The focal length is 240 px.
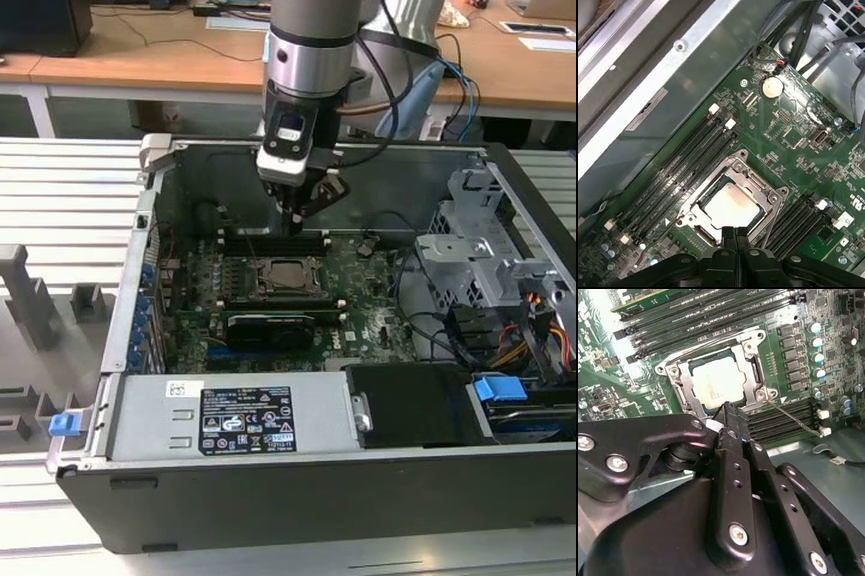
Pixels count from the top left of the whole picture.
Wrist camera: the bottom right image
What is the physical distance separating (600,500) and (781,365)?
0.195m

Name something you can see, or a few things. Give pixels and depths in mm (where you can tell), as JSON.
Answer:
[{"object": "cpu cover", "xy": [752, 367], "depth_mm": 213}, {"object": "thin wire locking lever", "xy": [794, 418]}]

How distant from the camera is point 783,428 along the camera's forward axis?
251 millimetres

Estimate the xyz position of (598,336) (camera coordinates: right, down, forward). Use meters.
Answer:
(-0.107, -0.083, 0.199)

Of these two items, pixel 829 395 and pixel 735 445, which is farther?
pixel 829 395

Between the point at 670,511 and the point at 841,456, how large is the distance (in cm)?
20.5

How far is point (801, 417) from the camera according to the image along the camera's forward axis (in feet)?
0.801

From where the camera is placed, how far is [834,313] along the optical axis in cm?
20.0

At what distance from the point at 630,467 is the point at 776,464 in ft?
0.656

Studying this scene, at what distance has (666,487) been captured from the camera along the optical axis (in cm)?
26.8

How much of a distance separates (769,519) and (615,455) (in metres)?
0.056

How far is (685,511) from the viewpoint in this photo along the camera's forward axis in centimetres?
7.0

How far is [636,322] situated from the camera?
19.1cm

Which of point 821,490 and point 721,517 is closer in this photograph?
point 721,517

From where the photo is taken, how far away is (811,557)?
0.067 meters

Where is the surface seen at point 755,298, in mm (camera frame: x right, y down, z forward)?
(28, -107, 190)

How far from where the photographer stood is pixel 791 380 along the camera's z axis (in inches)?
8.73

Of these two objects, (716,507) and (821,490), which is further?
(821,490)
